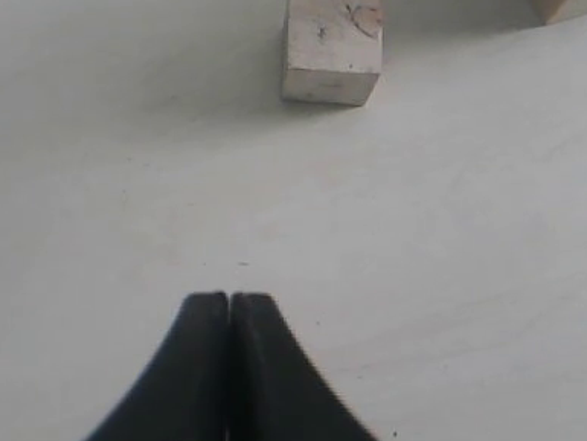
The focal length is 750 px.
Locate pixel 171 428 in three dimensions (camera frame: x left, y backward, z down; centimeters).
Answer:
(1.3, -8.0, 2.1)

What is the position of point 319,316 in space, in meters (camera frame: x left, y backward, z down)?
(-0.011, -0.330, 0.041)

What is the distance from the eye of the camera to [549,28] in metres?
0.371

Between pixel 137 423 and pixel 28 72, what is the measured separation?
300mm

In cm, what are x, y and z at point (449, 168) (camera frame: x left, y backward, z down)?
(-7.1, -35.1, -2.4)

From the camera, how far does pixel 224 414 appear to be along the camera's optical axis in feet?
0.328

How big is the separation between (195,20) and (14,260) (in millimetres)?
141

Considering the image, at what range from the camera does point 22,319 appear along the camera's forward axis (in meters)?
0.319

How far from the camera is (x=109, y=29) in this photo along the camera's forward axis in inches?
13.85

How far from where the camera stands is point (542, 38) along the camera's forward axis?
0.370 m

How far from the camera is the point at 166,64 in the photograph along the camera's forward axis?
1.149ft

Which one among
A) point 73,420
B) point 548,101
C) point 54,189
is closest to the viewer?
point 73,420

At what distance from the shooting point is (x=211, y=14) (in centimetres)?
35.8

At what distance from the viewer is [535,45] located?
1.208 feet

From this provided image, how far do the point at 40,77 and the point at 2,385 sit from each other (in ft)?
0.458

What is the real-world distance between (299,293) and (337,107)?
0.292 feet

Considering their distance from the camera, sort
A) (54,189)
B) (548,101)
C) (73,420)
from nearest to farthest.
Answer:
1. (73,420)
2. (54,189)
3. (548,101)

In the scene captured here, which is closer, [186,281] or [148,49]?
[186,281]

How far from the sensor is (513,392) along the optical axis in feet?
1.085

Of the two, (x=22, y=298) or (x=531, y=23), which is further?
(x=531, y=23)

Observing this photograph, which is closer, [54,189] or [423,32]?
[54,189]

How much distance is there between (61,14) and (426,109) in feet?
0.595

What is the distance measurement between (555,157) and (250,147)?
5.48 inches
